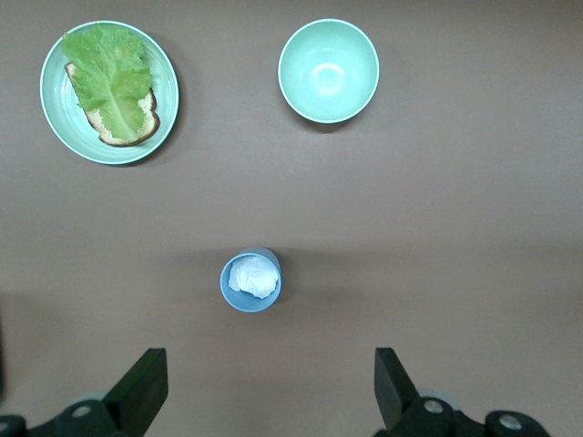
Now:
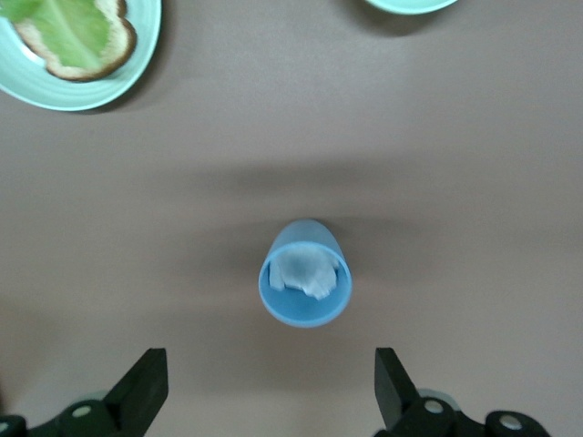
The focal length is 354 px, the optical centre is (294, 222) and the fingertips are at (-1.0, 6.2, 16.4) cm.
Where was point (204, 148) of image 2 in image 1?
[195, 194]
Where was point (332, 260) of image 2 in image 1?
[273, 272]
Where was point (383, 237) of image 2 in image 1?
[315, 264]
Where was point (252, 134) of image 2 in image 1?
[228, 187]
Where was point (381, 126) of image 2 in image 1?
[313, 187]
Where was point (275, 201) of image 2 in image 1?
[240, 232]
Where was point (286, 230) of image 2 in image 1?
[244, 250]
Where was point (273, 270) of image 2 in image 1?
[232, 274]
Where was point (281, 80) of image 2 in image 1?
[249, 154]
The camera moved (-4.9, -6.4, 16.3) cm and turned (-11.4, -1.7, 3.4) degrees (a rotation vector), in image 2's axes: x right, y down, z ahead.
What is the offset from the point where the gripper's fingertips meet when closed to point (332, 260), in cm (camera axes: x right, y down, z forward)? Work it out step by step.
In image 1: (273, 272)
Lens distortion: small
With the camera's turn undone = (273, 272) rotated by (11.4, 1.7, -3.4) degrees = (285, 202)
Parallax in y = 202 - 260 = -58 px
Pixels from centre = 202 - 222 = -20 px
Depth = (focal length × move down - pixels from centre × move ahead) / parallax = (354 × (-6.4) - (-20) × 16.3) / (-58) = (-2265.6 - (-326)) / (-58) = -1939.6 / (-58) = 33.4 cm
Right of the camera = (x - centre x) × depth / focal length = (332 - 294) × 33.4 / 354 = 3.6 cm
Down from the camera = (y - centre y) × depth / focal length = (260 - 222) × 33.4 / 354 = 3.6 cm
From the fingertips = (right, down, depth) - fingertips = (3.6, 3.6, 33.4) - (-1.0, 6.2, 16.4) = (4.6, -2.6, 17.0) cm
Would closing now pinch that exact spot? no
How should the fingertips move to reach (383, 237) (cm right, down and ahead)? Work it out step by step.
In image 1: (315, 264)
Lens distortion: small
With the camera's turn undone = (315, 264) rotated by (11.4, 1.7, -3.4) degrees = (326, 192)
Parallax in x = 326 - 383 = -57 px
Pixels from centre = 326 - 294 = 32 px
Depth = (focal length × move right - pixels from centre × move ahead) / parallax = (354 × (-4.9) - 32 × 16.3) / (-57) = (-1734.6 - 521.6) / (-57) = -2256.2 / (-57) = 39.6 cm
Right of the camera = (x - centre x) × depth / focal length = (383 - 294) × 39.6 / 354 = 10.0 cm
Down from the camera = (y - centre y) × depth / focal length = (237 - 222) × 39.6 / 354 = 1.7 cm
From the fingertips = (right, down, depth) - fingertips = (10.0, 1.7, 39.6) - (-1.0, 6.2, 16.4) = (11.0, -4.5, 23.2) cm
Would closing now pinch that exact spot? no
